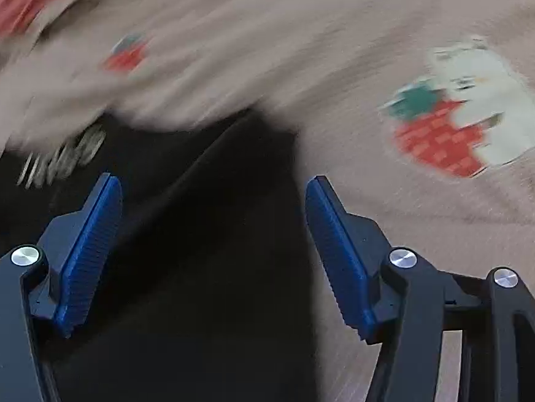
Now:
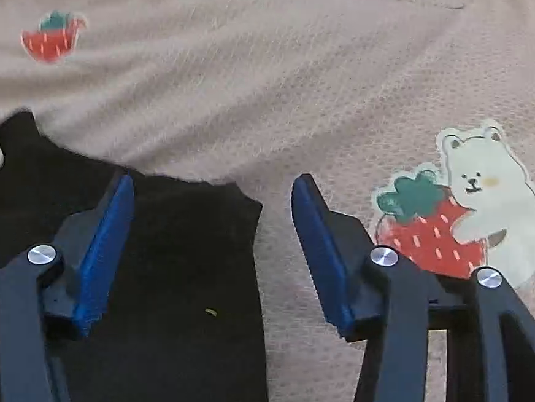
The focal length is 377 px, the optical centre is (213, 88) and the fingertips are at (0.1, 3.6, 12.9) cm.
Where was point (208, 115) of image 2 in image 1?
[255, 79]
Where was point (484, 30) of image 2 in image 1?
out of view
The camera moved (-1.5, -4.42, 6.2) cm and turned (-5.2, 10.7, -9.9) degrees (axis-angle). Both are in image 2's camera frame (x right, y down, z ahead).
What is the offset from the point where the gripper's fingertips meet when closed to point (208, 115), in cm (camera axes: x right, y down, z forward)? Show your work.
Same point in image 1: (255, 79)
Lens distortion: small
Without the rotation = (255, 79) rotated by (5.2, -10.7, 9.9) degrees = (189, 46)
Parallax in y = 46 - 115 = -69 px
Pixels from centre = 46 - 88 = -42 px
Depth = (focal length * move down - pixels from centre * move ahead) / parallax = (377 * (-4.42) - (-42) * 6.2) / (-69) = (-1666.34 - (-260.4)) / (-69) = -1405.94 / (-69) = 20.4 cm
Right of the camera = (x - centre x) * depth / focal length = (208 - 213) * 20.4 / 377 = -0.3 cm
Down from the camera = (y - centre y) * depth / focal length = (115 - 88) * 20.4 / 377 = 1.5 cm
Offset = (right, down, depth) - fingertips = (-0.3, 1.5, 20.4) - (0.1, 3.6, 12.9) = (-0.4, -2.1, 7.5) cm
If I closed now, would that point be between the fingertips? no
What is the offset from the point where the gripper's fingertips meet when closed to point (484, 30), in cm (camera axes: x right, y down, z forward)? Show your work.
Same point in image 1: out of view, so can't triangulate
Estimated depth: about 21.2 cm
Right of the camera: about 19.1 cm
Down from the camera: about -4.1 cm
Offset = (right, down, depth) - fingertips = (19.1, -4.1, 21.2) - (0.1, 3.6, 12.9) = (19.0, -7.7, 8.3) cm
If I closed now, would that point be between the fingertips? no
